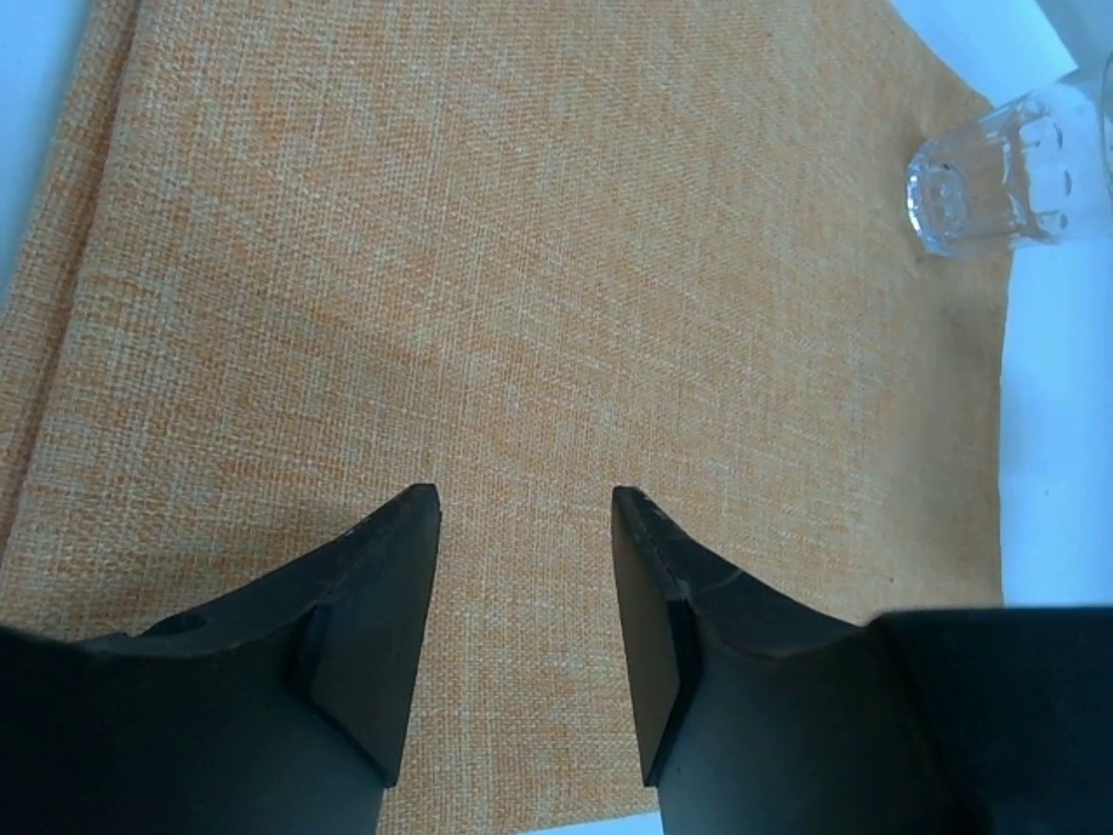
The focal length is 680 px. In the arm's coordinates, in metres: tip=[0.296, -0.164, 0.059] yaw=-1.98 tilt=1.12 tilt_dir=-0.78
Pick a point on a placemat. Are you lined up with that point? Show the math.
Placemat: pixel (524, 261)
Going straight down, the gripper lands at: (441, 501)
Gap right in the image: about 0.026 m
Gap up in the image: about 0.072 m
Image right, in the arm's axes = (cos(yaw), sin(yaw)) = (cos(-1.98), sin(-1.98)) = (-0.398, -0.917)
Image up, in the arm's axes = (-sin(yaw), cos(yaw)) = (0.917, -0.398)
Move = gap right * image right + gap up * image up = 0.026 * (-0.398, -0.917) + 0.072 * (0.917, -0.398) = (0.056, -0.052) m
New position = tip + move = (0.296, -0.164) + (0.056, -0.052) = (0.352, -0.216) m
Length of the move = sqrt(0.056^2 + (-0.052)^2) = 0.076 m
Lined up (within 0.02 m)? 0.076 >= 0.02, so no
